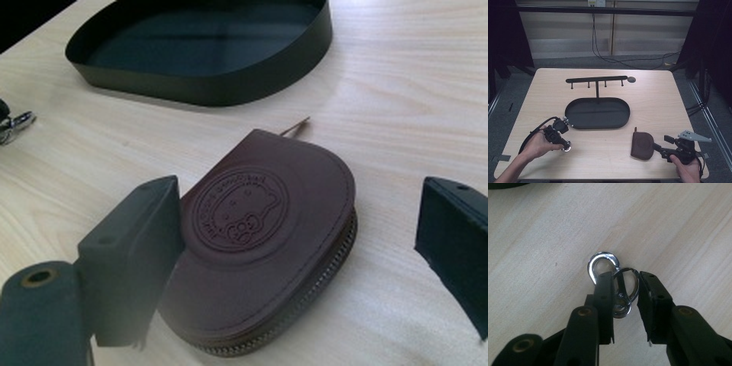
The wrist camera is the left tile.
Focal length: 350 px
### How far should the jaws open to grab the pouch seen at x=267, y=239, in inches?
approx. 4.1 in

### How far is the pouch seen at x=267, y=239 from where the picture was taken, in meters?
approx. 0.151 m

